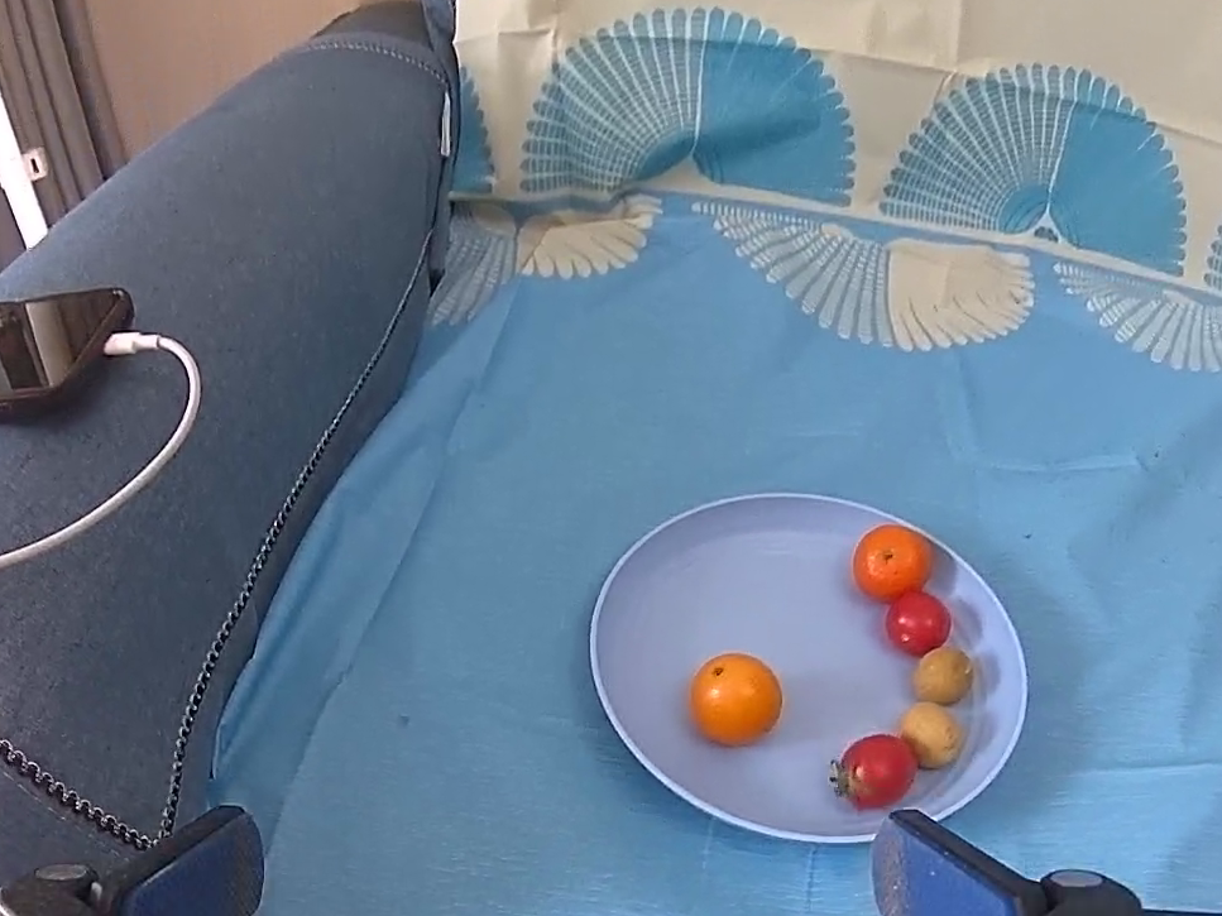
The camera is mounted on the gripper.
> What's the distance to the large orange @ (737,695) from the camera position? A rough figure will do.
37 cm
> I'm wondering whether the large orange @ (737,695) is less wide than 6 cm. Yes or no?
yes
> nearer the camera? the dark blue armrest or the blue bedsheet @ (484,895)
the dark blue armrest
